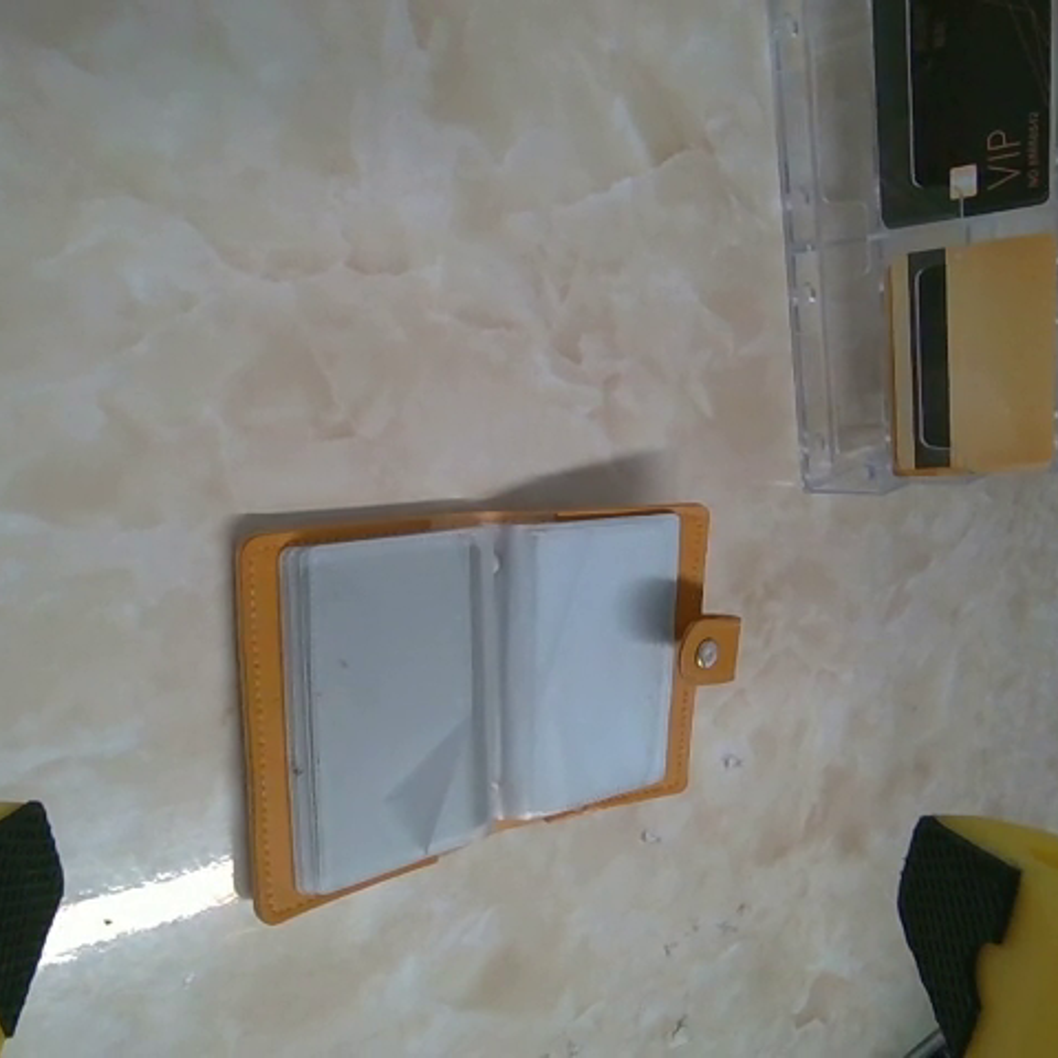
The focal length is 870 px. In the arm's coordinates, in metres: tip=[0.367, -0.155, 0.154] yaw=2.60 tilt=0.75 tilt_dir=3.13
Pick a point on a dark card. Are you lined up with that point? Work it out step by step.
Dark card: pixel (959, 65)
Spot straight below the gripper: (108, 634)
Gap right in the picture ~ 0.278 m
Gap up in the picture ~ 0.180 m
Picture right, in the arm's axes = (cos(yaw), sin(yaw)) = (cos(2.60), sin(2.60)) = (-0.857, 0.516)
Picture up, in the arm's axes = (-sin(yaw), cos(yaw)) = (-0.516, -0.857)
Move = gap right * picture right + gap up * picture up = 0.278 * (-0.857, 0.516) + 0.180 * (-0.516, -0.857) = (-0.331, -0.011) m
New position = tip + move = (0.367, -0.155) + (-0.331, -0.011) = (0.036, -0.166) m
Distance to move = sqrt((-0.331)**2 + (-0.011)**2) = 0.331 m
Lined up (within 0.02 m)? 0.331 >= 0.02, so no
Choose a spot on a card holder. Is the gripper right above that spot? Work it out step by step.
Card holder: pixel (479, 737)
Spot straight below the gripper: (108, 634)
Gap right in the picture ~ 0.102 m
Gap up in the picture ~ -0.043 m
Picture right, in the arm's axes = (cos(yaw), sin(yaw)) = (cos(2.60), sin(2.60)) = (-0.857, 0.516)
Picture up, in the arm's axes = (-sin(yaw), cos(yaw)) = (-0.516, -0.857)
Move = gap right * picture right + gap up * picture up = 0.102 * (-0.857, 0.516) + (-0.043) * (-0.516, -0.857) = (-0.065, 0.089) m
New position = tip + move = (0.367, -0.155) + (-0.065, 0.089) = (0.302, -0.066) m
Distance to move = sqrt((-0.065)**2 + 0.089**2) = 0.110 m
Lined up (within 0.02 m)? 0.110 >= 0.02, so no
